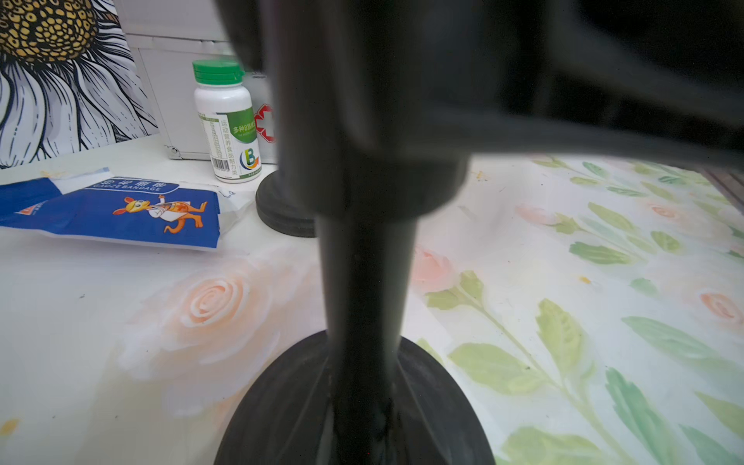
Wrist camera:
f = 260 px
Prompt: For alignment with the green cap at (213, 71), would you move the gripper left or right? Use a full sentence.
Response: For alignment with the green cap at (213, 71), the direction of travel is left.

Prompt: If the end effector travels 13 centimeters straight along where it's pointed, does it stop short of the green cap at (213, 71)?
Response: yes

